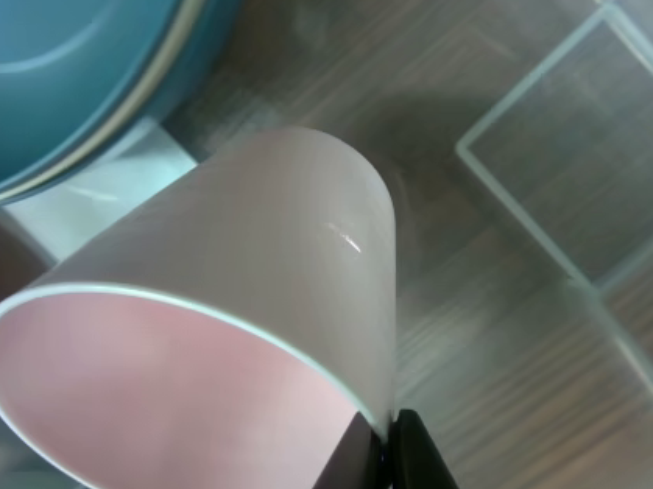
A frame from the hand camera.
Prompt: camera to the spot at x=356, y=439 distance pls
Response: around 7.8 centimeters

Prompt: Give the 3D distance separating the spot at x=376, y=17 and the spot at x=471, y=312.
Response: around 11.2 centimeters

Prompt: How far does the camera sit from the spot at x=471, y=312?
Response: around 18.6 centimeters

Prompt: How much is the distance from the spot at x=617, y=136 to the spot at x=560, y=310?
Response: around 6.6 centimeters

Prompt: How much distance separates the camera from the spot at x=617, y=136?
Response: around 16.5 centimeters

Prompt: Find the depth of the spot at x=74, y=41.
Response: around 18.1 centimeters

